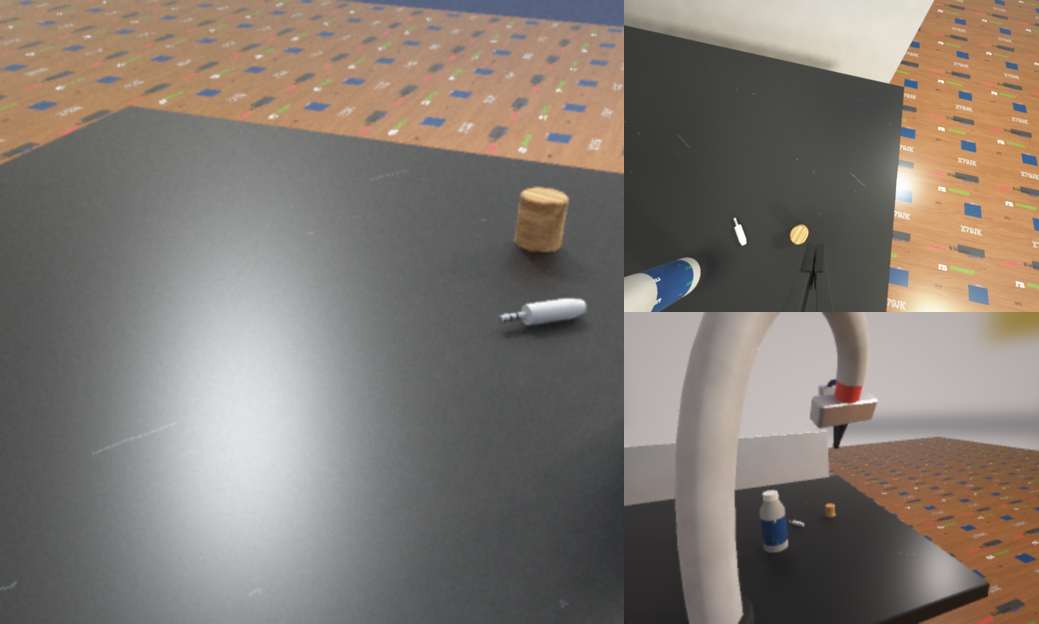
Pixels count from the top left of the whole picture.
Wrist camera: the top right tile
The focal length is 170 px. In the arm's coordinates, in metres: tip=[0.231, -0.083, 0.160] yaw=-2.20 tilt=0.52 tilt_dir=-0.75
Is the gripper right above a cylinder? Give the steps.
Cylinder: pixel (799, 234)
Spot straight below the gripper: (818, 228)
Error right in the picture ≈ -0.029 m
Error up in the picture ≈ -0.006 m
Picture right, in the arm's axes = (cos(yaw), sin(yaw)) = (cos(-2.20), sin(-2.20)) = (-0.589, -0.808)
Picture up, in the arm's axes = (-sin(yaw), cos(yaw)) = (0.808, -0.589)
Move = error right * picture right + error up * picture up = -0.029 * (-0.589, -0.808) + (-0.006) * (0.808, -0.589) = (0.012, 0.027) m
New position = tip + move = (0.231, -0.083) + (0.012, 0.027) = (0.243, -0.056) m
Length of the move = sqrt(0.012^2 + 0.027^2) = 0.030 m
Lined up (within 0.02 m)? 0.030 >= 0.02, so no
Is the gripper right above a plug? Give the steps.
Plug: pixel (740, 233)
Spot straight below the gripper: (818, 228)
Error right in the picture ≈ -0.124 m
Error up in the picture ≈ -0.006 m
Picture right, in the arm's axes = (cos(yaw), sin(yaw)) = (cos(-2.20), sin(-2.20)) = (-0.589, -0.808)
Picture up, in the arm's axes = (-sin(yaw), cos(yaw)) = (0.808, -0.589)
Move = error right * picture right + error up * picture up = -0.124 * (-0.589, -0.808) + (-0.006) * (0.808, -0.589) = (0.068, 0.104) m
New position = tip + move = (0.231, -0.083) + (0.068, 0.104) = (0.299, 0.021) m
Length of the move = sqrt(0.068^2 + 0.104^2) = 0.124 m
Lined up (within 0.02 m)? 0.124 >= 0.02, so no
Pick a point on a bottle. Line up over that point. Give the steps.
Bottle: pixel (660, 285)
Spot straight below the gripper: (818, 228)
Error right in the picture ≈ -0.180 m
Error up in the picture ≈ -0.055 m
Picture right, in the arm's axes = (cos(yaw), sin(yaw)) = (cos(-2.20), sin(-2.20)) = (-0.589, -0.808)
Picture up, in the arm's axes = (-sin(yaw), cos(yaw)) = (0.808, -0.589)
Move = error right * picture right + error up * picture up = -0.180 * (-0.589, -0.808) + (-0.055) * (0.808, -0.589) = (0.062, 0.178) m
New position = tip + move = (0.231, -0.083) + (0.062, 0.178) = (0.293, 0.095) m
Length of the move = sqrt(0.062^2 + 0.178^2) = 0.188 m
Lined up before the move (within 0.02 m)? 0.188 >= 0.02, so no
